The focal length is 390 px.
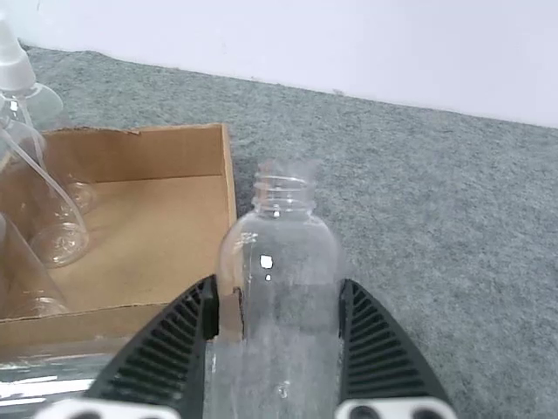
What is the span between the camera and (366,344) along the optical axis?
0.098m

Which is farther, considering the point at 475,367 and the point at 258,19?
the point at 258,19

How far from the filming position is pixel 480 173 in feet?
0.918

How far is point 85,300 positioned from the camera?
21.2cm

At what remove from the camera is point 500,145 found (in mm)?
299

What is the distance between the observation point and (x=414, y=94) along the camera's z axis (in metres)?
0.326

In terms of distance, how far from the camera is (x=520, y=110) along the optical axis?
31.8cm

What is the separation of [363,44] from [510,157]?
139mm

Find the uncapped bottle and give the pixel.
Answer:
[279, 240]

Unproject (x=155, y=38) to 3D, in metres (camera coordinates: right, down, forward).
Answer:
(-0.106, -0.149, 0.350)

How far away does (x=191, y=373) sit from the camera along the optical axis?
0.300 feet

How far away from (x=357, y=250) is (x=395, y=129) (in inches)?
4.74

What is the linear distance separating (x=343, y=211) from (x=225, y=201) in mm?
77

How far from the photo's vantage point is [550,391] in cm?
18.8

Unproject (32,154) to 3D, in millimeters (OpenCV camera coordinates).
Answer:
(-125, -27, 204)

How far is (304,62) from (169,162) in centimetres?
14.9

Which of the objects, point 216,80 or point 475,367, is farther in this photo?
point 216,80
